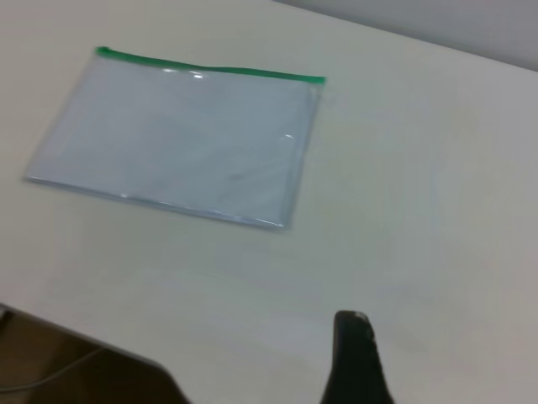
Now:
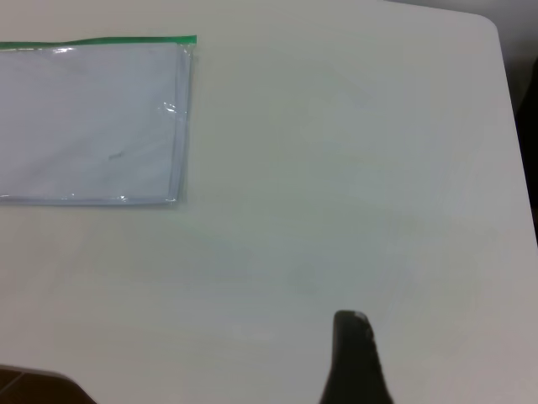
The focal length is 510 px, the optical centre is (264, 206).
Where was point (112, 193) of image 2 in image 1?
[227, 209]
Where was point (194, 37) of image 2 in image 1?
[323, 78]
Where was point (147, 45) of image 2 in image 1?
[278, 80]
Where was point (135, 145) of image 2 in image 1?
[254, 169]
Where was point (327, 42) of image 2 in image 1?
[449, 100]
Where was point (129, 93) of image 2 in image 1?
[256, 122]
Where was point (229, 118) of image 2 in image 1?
[343, 158]
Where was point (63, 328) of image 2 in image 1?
[168, 323]
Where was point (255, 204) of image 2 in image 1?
[355, 244]
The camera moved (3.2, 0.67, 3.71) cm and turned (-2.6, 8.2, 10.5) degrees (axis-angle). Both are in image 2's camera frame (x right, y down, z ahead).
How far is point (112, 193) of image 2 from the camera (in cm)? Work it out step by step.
Match in image 1: (227, 209)
Lens distortion: small
With the camera's turn undone = (227, 209) rotated by (2.6, -8.2, -10.5) degrees = (152, 199)
Disparity in x = 152 - 112 = 40 px
Pixels from centre = 152 - 264 = -112 px
Depth = (focal length * move right - pixels from centre * move ahead) / disparity = (510 * 3.2 - (-112) * 3.71) / 40 = (1632 - (-415.52)) / 40 = 2047.52 / 40 = 51.2 cm
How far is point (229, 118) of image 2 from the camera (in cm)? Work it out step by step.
Match in image 1: (343, 158)
Lens distortion: small
With the camera's turn undone = (343, 158) rotated by (2.6, -8.2, -10.5) degrees = (258, 128)
Disparity in x = 258 - 229 = 29 px
Pixels from centre = 258 - 264 = -6 px
Depth = (focal length * move right - pixels from centre * move ahead) / disparity = (510 * 3.2 - (-6) * 3.71) / 29 = (1632 - (-22.26)) / 29 = 1654.26 / 29 = 57.0 cm
